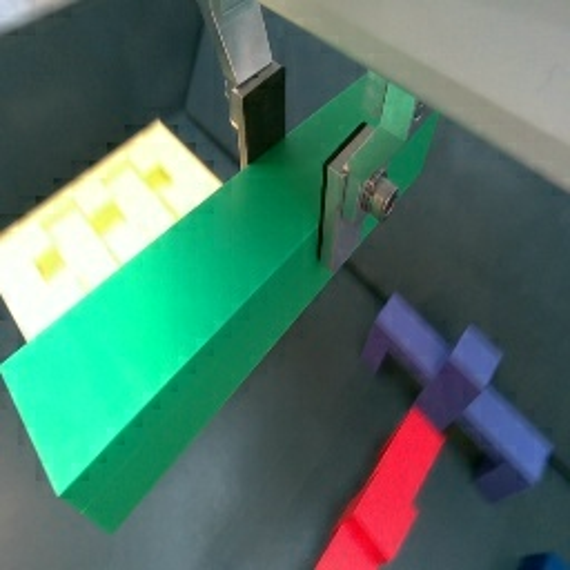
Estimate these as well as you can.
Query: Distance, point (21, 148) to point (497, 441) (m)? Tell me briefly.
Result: The straight-line distance between point (21, 148) and point (497, 441) is 0.542 meters.
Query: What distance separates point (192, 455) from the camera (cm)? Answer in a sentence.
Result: Relative to the camera, point (192, 455) sits at a depth of 33.1 centimeters.
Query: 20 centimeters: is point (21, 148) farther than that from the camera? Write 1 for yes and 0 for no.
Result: 1
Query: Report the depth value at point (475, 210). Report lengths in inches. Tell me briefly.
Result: Looking through the camera, point (475, 210) is about 13.8 inches away.
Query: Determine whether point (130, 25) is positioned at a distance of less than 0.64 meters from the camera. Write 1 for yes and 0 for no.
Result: 1
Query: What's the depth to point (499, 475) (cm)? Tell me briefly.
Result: Along the camera's viewing axis, point (499, 475) is 29.4 centimeters out.
